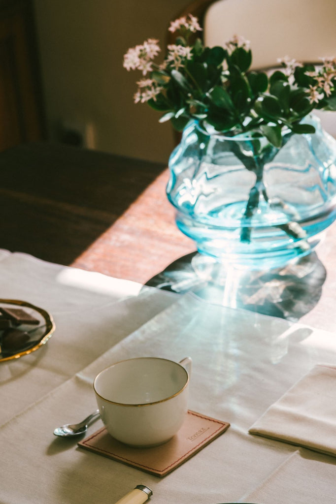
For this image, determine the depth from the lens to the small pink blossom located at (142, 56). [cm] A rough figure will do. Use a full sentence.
Along the camera's viewing axis, the small pink blossom located at (142, 56) is 116 cm out.
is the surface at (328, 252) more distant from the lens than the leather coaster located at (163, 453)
yes
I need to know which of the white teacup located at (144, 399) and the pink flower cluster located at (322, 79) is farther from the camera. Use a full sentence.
In terms of distance to the camera, between the white teacup located at (144, 399) and the pink flower cluster located at (322, 79) the larger belongs to the pink flower cluster.
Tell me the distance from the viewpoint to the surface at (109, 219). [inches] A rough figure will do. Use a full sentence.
From the viewpoint of this photo, the surface at (109, 219) is 55 in away.
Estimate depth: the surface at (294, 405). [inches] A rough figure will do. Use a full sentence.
The estimated depth of the surface at (294, 405) from the camera is 37 in.
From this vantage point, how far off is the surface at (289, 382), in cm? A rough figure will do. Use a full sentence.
In this image, the depth of the surface at (289, 382) is roughly 97 cm.
